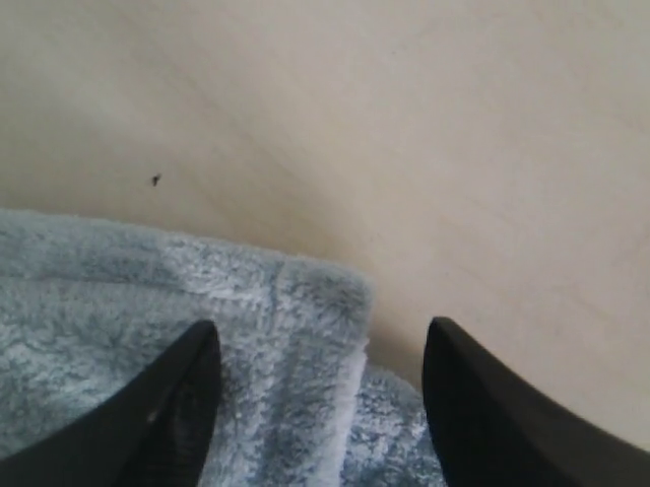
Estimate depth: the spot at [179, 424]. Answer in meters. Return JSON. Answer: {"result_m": 0.089}
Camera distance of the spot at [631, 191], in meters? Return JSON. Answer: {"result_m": 0.128}
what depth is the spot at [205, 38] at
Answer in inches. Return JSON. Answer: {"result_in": 5.3}
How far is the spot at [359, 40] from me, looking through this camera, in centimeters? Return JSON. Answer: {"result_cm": 13.2}
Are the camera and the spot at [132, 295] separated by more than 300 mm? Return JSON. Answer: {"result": false}
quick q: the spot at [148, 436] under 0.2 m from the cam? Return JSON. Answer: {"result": true}
